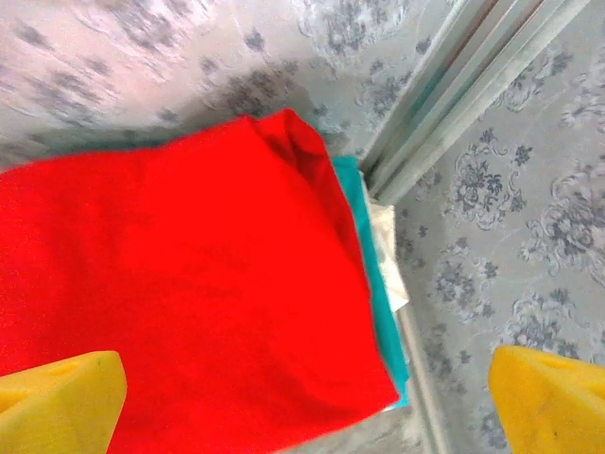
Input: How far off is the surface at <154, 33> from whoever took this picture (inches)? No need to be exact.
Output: Close to 8 in.
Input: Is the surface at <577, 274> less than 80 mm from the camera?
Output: no
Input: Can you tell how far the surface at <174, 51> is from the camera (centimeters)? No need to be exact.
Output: It's 21 cm away.
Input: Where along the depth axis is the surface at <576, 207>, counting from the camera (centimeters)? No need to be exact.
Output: Roughly 20 cm.
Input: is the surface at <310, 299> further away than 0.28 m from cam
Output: no
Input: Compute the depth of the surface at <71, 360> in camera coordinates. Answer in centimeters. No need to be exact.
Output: Its depth is about 9 cm.
